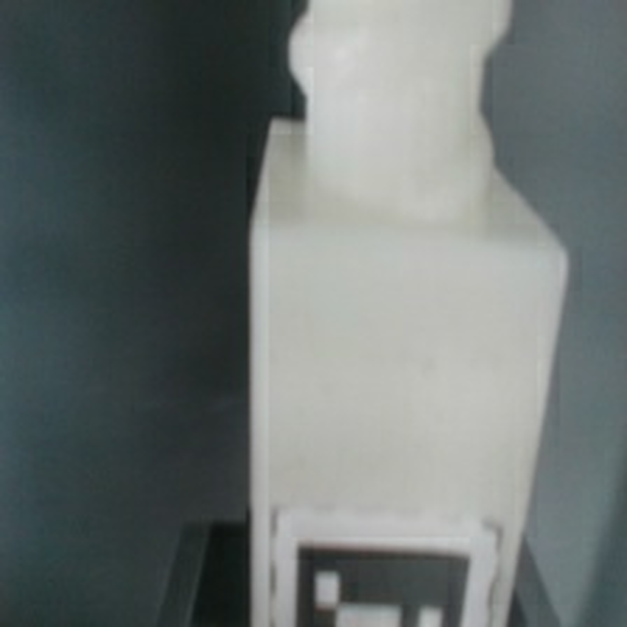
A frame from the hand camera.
The camera's distance to the spot at pixel column 107, row 281 comes out to 9.9 cm.
Seen from the camera, the spot at pixel column 138, row 354 lies at a depth of 10.4 cm.
The depth of the spot at pixel column 107, row 359 is 10.3 cm.
The range from the camera to the spot at pixel column 561, row 225 is 10.2 cm.
The spot at pixel column 608, row 421 appears at a camera distance of 11.6 cm.
Seen from the camera, the spot at pixel column 214, row 370 lies at a depth of 10.6 cm.
The spot at pixel column 51, row 57 lies at roughly 8.7 cm from the camera.
